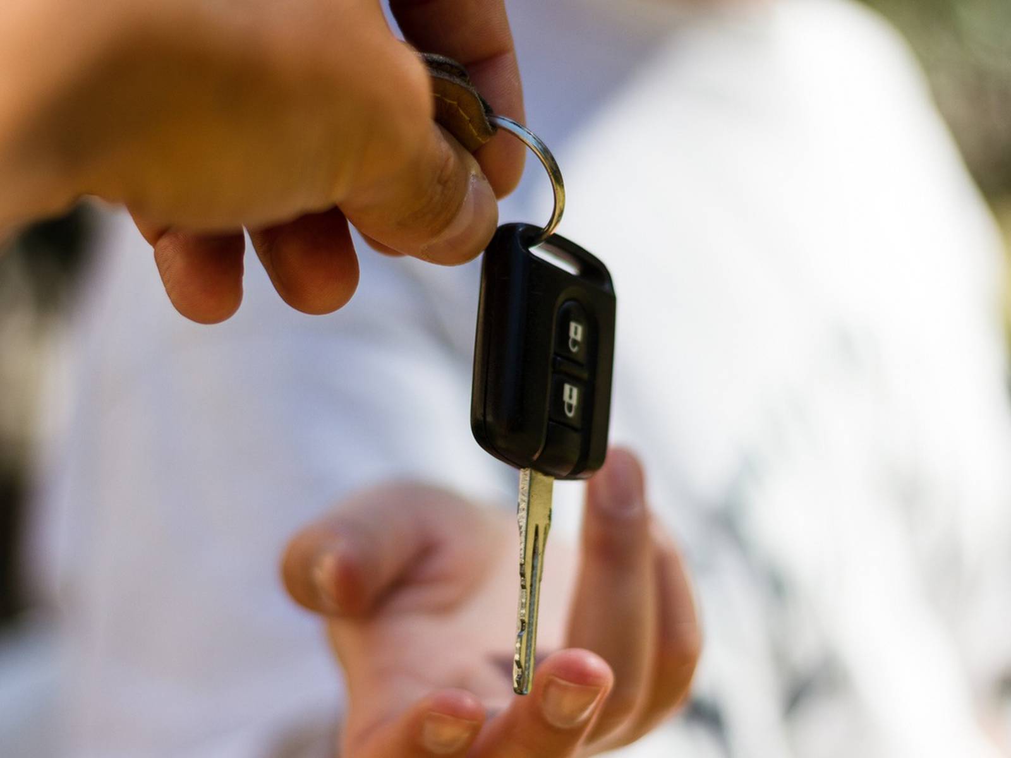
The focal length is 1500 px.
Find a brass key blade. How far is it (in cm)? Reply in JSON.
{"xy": [531, 570], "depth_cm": 27.8}
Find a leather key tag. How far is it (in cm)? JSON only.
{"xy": [459, 102], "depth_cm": 25.6}
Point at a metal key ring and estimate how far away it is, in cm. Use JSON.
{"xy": [547, 165], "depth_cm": 27.2}
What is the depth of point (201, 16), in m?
0.21
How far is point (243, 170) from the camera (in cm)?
21.9
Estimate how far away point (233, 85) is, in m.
0.21
